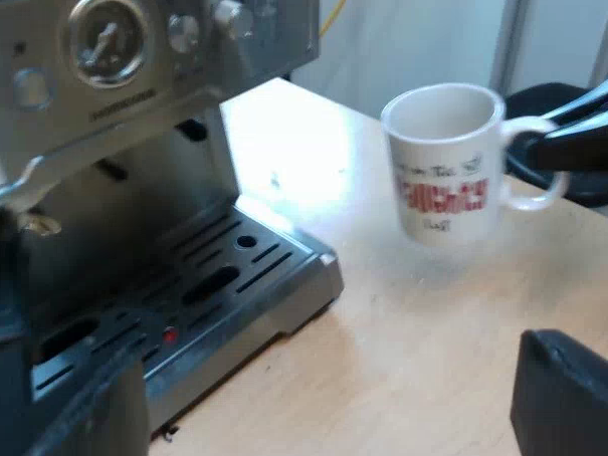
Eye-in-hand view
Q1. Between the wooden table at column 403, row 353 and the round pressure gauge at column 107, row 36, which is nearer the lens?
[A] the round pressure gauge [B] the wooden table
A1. [A]

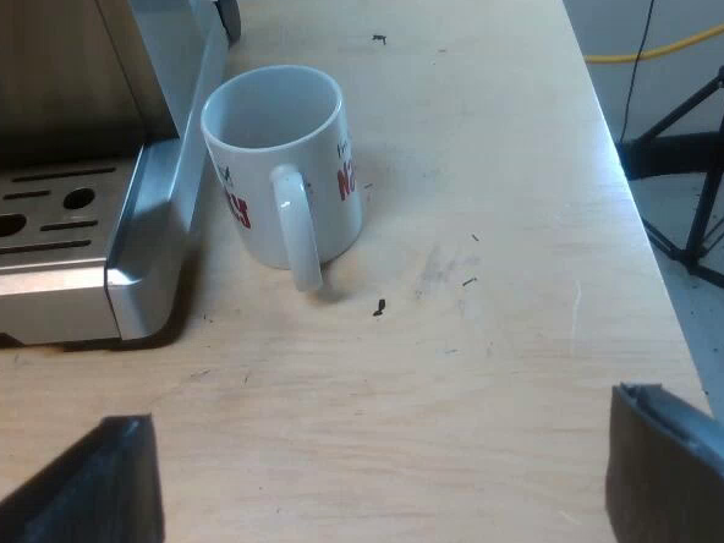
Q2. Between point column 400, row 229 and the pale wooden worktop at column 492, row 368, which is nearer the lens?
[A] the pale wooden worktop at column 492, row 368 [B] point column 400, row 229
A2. [A]

